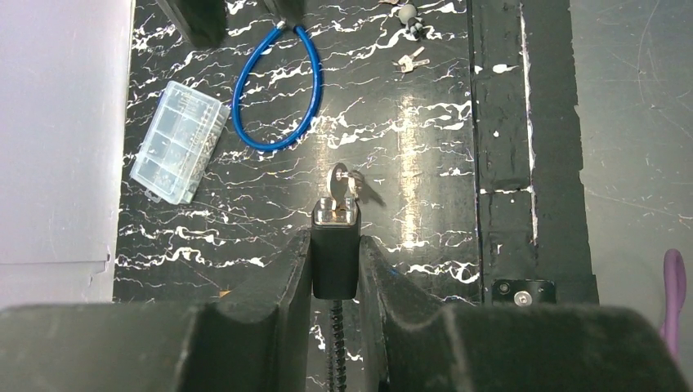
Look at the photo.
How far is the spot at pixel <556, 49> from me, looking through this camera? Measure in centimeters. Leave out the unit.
44.7
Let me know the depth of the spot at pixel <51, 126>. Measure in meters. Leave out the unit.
0.650
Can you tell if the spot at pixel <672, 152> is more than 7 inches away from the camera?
yes
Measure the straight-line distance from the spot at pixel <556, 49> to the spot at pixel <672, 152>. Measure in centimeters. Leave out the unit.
17.8
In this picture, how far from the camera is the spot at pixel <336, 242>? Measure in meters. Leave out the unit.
0.126
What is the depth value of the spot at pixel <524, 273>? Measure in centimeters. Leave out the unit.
43.3
